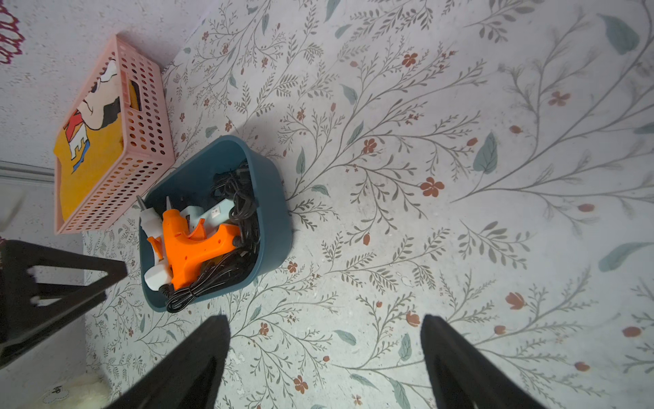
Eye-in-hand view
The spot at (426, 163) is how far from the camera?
8.7 inches
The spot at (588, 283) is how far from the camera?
6.4 inches
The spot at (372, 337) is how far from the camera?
9.2 inches
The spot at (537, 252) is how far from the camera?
7.0 inches
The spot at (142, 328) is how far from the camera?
17.5 inches
